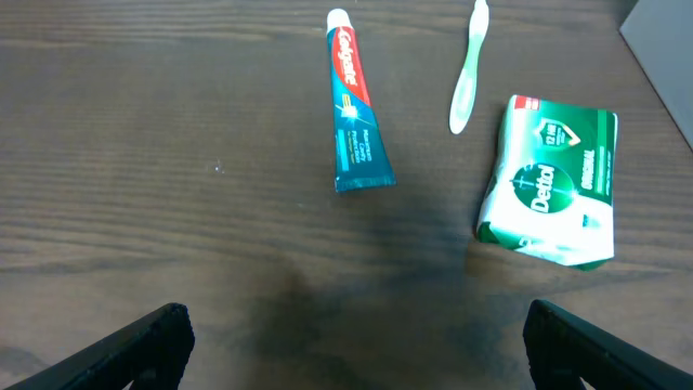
Weighing pixel (229, 125) against pixel (266, 228) for camera distance, the nearer is pixel (266, 228).
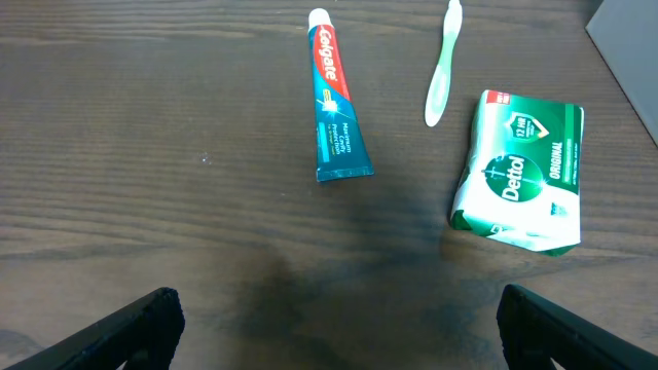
Weighing pixel (509, 78) against pixel (501, 268) for camera distance, the nearer is pixel (501, 268).
